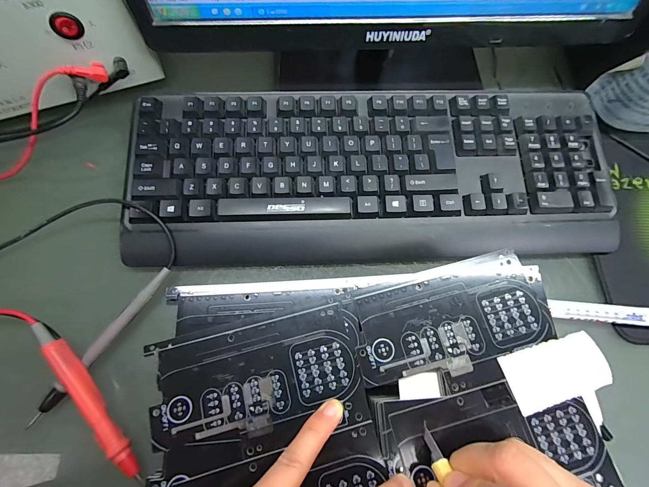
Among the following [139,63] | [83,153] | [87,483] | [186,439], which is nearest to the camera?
[186,439]

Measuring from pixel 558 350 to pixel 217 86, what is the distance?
40.4 centimetres

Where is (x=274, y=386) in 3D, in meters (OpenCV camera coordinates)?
(-0.029, 0.084, 0.185)

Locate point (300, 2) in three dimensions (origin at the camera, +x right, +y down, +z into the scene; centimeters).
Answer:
(-1.9, -19.4, 25.3)

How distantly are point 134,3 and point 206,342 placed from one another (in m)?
0.267

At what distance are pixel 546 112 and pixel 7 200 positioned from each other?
0.543 m

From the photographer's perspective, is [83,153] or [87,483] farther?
[83,153]

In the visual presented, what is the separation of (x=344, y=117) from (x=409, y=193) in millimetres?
92

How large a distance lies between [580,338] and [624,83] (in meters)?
0.278

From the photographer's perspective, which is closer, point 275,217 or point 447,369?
point 447,369

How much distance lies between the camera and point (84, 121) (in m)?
0.317

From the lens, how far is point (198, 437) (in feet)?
0.575

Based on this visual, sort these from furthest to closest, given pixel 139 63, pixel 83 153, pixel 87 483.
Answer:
pixel 83 153, pixel 139 63, pixel 87 483

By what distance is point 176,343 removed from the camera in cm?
19.2

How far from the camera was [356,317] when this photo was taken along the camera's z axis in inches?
7.90

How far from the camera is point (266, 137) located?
281 mm

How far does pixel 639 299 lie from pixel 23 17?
0.562m

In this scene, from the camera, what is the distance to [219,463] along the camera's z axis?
17.3 cm

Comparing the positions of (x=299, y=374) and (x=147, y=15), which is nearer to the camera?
(x=299, y=374)

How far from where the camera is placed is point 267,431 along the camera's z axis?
0.178 meters

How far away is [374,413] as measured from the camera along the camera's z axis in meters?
0.189

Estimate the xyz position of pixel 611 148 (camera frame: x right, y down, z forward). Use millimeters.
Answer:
(308, -102, 338)

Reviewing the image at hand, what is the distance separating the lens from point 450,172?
284 mm
